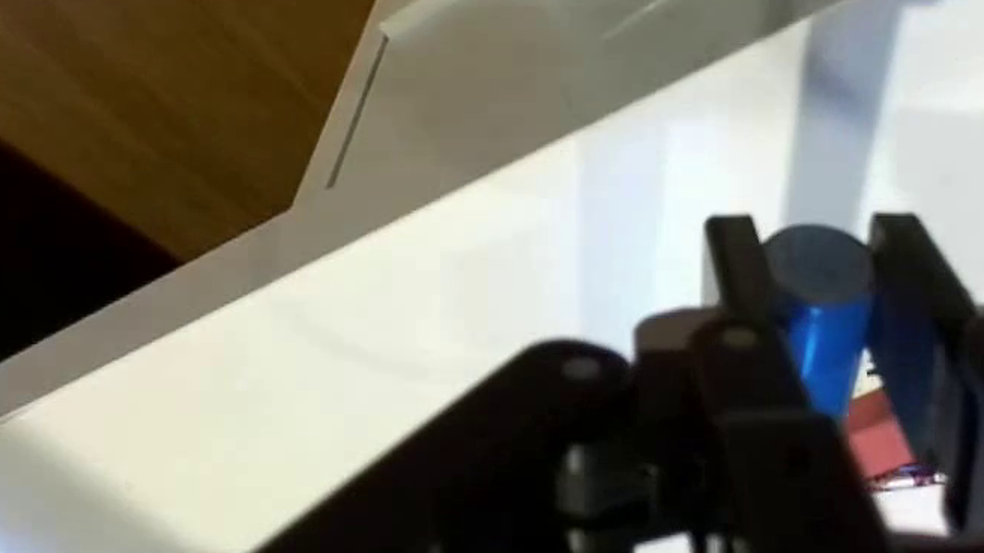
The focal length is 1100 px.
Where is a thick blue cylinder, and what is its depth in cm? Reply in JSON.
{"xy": [819, 257], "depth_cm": 16.3}
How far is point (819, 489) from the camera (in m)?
0.093
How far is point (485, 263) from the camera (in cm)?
27.8
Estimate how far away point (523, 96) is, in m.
0.282
